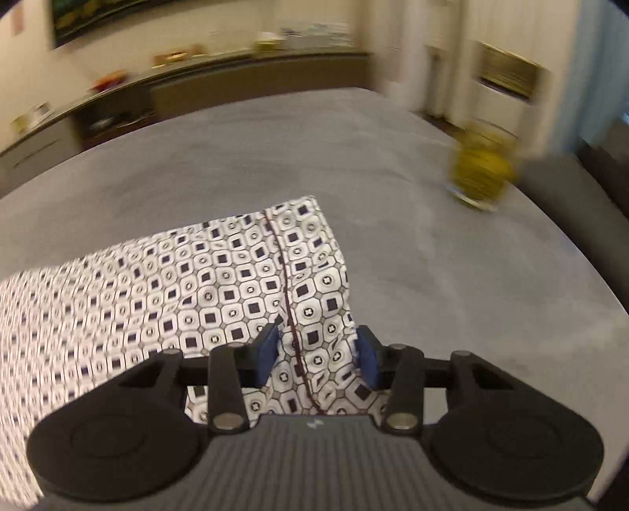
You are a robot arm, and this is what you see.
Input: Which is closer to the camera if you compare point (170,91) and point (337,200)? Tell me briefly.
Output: Looks like point (337,200).
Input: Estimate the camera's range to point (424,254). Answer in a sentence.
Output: Its depth is about 0.227 m.
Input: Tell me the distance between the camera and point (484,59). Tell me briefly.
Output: About 1.133 m from the camera.
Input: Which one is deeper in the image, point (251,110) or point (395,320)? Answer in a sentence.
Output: Point (251,110) lies farther out.
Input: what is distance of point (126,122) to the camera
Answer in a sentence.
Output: It's roughly 1.275 m from the lens.
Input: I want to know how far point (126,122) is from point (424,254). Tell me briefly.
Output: approx 1.779 m
